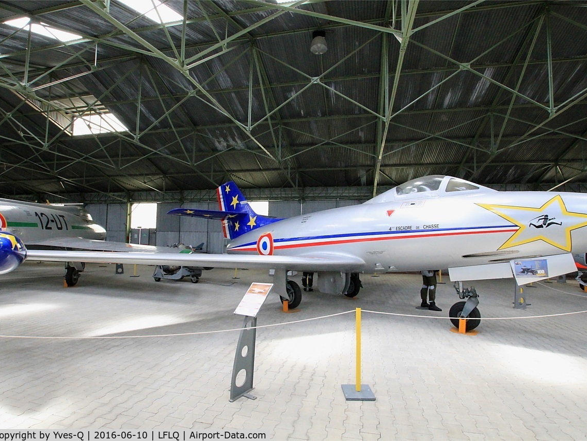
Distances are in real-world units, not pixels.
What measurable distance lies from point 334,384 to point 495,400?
1.74 m

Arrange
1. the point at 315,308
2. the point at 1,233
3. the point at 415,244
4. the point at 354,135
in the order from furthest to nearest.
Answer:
the point at 354,135 > the point at 315,308 > the point at 415,244 > the point at 1,233

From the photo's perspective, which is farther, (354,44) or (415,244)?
(354,44)

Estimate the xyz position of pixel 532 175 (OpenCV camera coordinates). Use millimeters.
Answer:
(14730, -2803, 17510)

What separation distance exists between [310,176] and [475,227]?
50.5 ft

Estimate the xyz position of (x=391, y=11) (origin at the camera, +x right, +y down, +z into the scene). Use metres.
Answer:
(3.11, -6.61, 8.97)

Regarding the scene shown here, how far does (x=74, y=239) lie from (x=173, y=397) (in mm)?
12733

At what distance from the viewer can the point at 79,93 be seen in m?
15.5

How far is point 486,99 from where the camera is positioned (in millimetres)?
12603

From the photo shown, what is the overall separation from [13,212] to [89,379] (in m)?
11.2

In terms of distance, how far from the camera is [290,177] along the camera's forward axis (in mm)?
19297

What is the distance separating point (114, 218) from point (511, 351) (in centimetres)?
2798

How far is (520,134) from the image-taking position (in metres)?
14.4

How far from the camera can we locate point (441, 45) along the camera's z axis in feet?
33.2

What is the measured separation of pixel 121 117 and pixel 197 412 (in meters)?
17.0

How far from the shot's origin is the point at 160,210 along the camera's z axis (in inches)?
939

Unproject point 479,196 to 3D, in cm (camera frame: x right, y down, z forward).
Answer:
(352, -46, 535)

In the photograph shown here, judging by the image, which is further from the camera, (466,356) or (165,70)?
(165,70)

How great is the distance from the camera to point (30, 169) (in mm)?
21134

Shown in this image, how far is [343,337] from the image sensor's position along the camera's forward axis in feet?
17.1

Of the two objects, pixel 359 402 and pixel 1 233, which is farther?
pixel 1 233

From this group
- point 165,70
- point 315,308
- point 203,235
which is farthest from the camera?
point 203,235

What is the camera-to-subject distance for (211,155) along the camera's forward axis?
17393 mm
